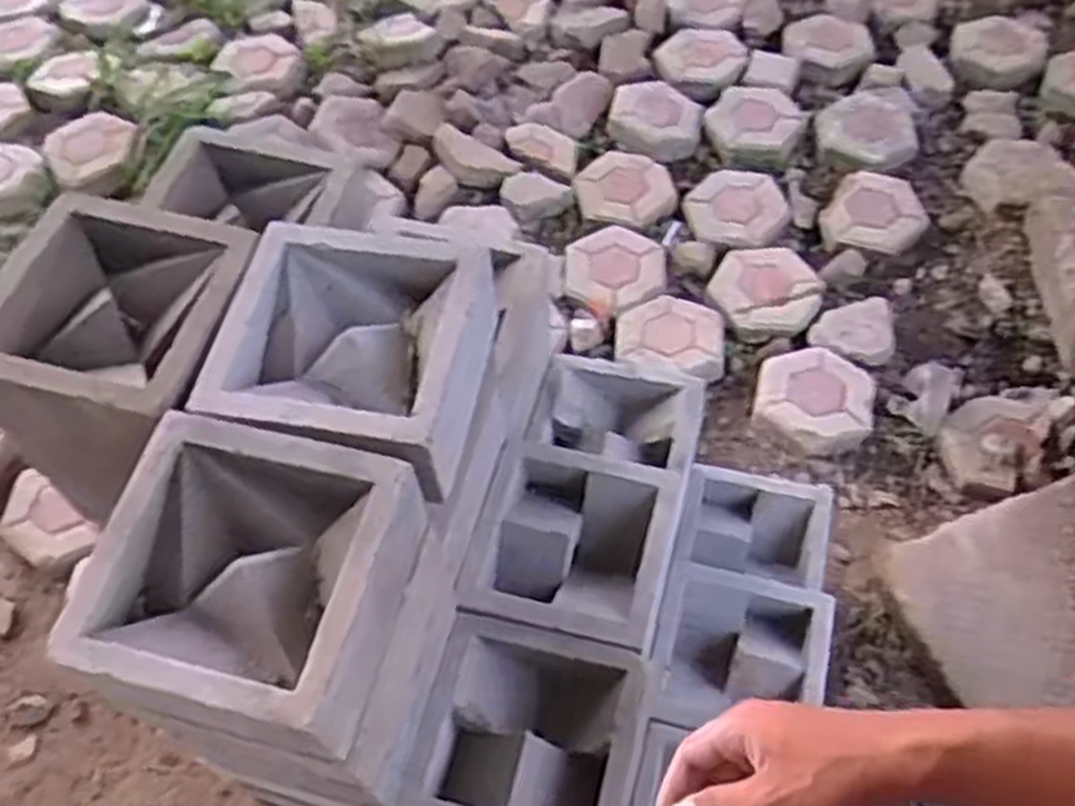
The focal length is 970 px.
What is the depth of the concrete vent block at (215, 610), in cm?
71.2
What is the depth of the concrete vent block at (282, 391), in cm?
81.0
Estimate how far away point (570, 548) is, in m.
0.987
